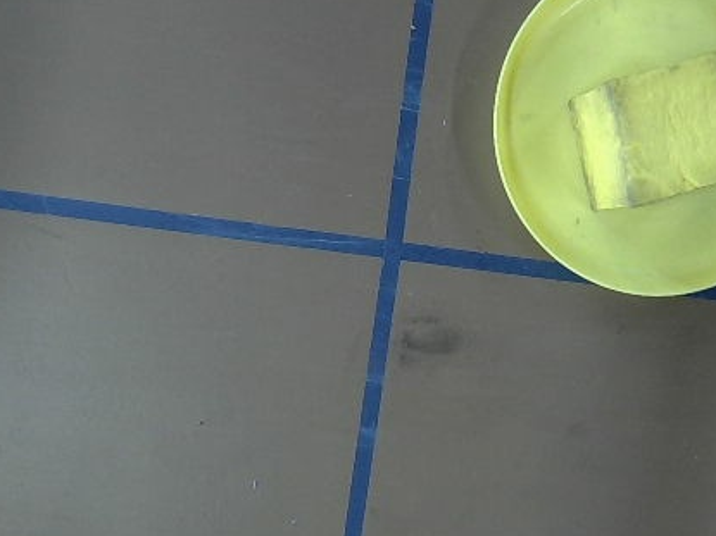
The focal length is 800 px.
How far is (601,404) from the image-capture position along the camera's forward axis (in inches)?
17.70

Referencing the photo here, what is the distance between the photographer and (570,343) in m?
0.447

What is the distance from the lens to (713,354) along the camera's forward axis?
451 millimetres

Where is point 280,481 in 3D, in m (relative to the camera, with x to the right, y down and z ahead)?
(-0.044, 0.121, 0.444)

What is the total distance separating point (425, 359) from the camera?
17.48 inches

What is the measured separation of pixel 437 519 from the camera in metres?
0.449

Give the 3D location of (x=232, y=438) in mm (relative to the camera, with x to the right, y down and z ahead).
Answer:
(-70, 95, 441)

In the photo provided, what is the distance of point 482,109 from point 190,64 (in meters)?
0.158

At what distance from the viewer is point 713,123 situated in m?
0.382

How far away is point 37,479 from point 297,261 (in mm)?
189

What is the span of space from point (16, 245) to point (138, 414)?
11.2cm

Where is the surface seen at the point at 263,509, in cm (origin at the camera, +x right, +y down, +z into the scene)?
(-5.4, 13.6, 44.4)

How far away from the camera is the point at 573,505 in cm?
45.2

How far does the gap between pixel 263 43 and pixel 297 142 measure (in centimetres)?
5.4

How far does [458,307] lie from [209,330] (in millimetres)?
138

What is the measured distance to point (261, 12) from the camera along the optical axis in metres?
0.432

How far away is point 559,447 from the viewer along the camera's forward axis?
0.450 m

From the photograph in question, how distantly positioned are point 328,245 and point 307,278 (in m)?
0.021
